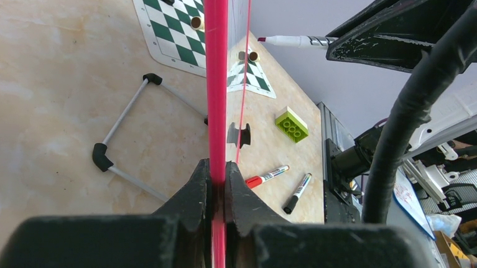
With respect to the fingers, the white marker at 303,41 is located on the right.
The Euclidean distance from the gripper fingertips to the board at 175,41 is 33.9 cm.
